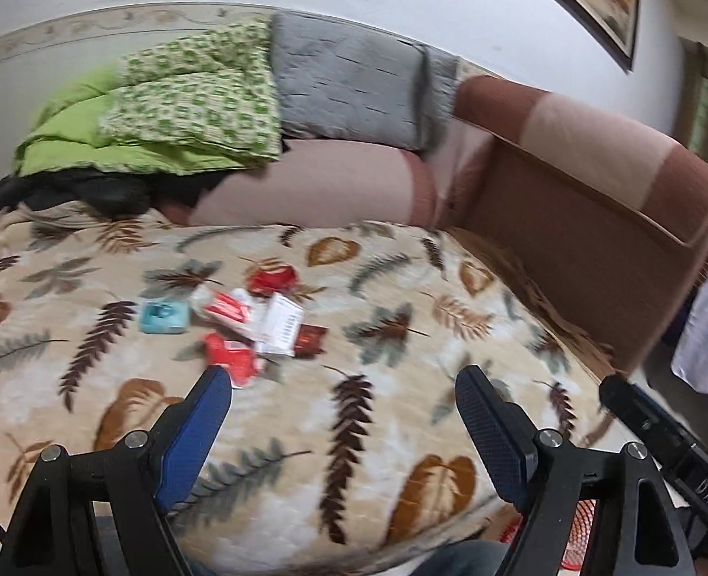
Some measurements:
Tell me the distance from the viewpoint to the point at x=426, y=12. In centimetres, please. 86.2
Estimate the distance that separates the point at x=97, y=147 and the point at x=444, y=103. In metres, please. 0.952
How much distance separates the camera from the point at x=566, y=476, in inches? 2.3
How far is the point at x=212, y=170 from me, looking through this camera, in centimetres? 70.0
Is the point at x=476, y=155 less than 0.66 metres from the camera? no
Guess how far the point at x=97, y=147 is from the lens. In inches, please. 21.1
